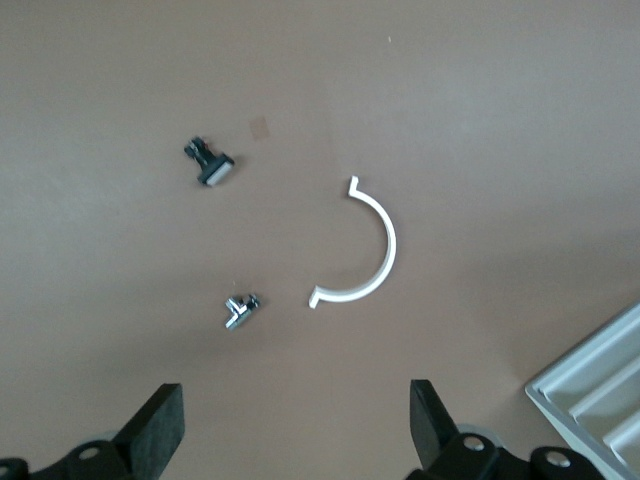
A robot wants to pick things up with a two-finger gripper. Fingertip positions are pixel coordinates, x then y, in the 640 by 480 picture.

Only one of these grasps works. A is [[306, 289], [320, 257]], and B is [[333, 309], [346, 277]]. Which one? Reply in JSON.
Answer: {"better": "B", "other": "misses"}

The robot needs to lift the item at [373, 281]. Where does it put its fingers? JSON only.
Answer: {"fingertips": [[376, 257], [396, 264]]}

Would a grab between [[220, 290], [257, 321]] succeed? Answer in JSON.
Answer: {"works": true}

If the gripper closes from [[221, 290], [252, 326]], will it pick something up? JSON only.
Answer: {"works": true}

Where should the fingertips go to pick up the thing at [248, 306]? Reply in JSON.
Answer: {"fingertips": [[223, 294], [250, 321]]}

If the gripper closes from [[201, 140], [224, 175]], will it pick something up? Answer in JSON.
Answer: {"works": false, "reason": "slips"}

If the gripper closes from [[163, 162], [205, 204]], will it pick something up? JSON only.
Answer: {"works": false, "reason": "misses"}

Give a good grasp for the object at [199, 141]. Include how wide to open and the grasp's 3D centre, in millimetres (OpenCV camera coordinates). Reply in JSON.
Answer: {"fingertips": [[198, 185], [228, 147]], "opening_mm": 68, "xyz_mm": [-152, -108, 535]}

